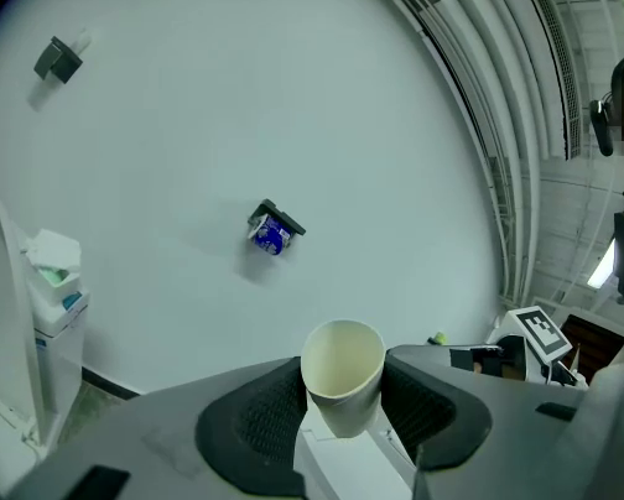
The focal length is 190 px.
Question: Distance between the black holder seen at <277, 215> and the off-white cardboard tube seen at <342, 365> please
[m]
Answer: 0.587 meters

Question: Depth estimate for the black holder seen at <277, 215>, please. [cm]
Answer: Depth: 63.8 centimeters.

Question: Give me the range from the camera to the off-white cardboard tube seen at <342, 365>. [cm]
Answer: Close to 9.7 centimeters.

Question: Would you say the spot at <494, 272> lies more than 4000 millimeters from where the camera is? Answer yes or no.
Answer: No.

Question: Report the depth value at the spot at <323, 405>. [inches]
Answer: Close to 2.9 inches.

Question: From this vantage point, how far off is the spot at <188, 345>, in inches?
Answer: I'd say 24.9 inches.

